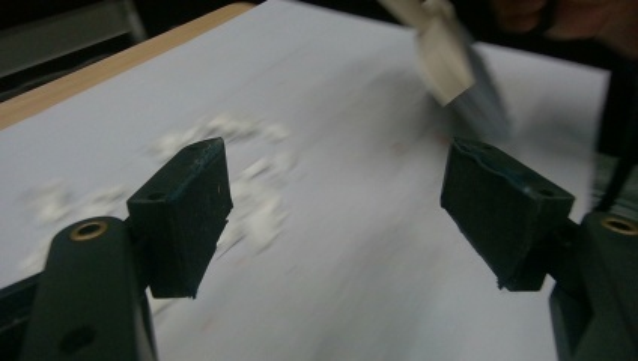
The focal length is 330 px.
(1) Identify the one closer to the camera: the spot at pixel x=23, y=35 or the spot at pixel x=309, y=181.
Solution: The spot at pixel x=309, y=181
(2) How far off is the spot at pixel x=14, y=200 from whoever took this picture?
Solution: 0.260 m
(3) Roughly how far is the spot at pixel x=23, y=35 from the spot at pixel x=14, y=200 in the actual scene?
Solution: 1.487 m
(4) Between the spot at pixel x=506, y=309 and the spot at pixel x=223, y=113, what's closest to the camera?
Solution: The spot at pixel x=506, y=309
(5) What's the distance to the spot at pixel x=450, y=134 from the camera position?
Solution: 0.306 m
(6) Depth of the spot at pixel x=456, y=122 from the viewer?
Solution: 0.319 m
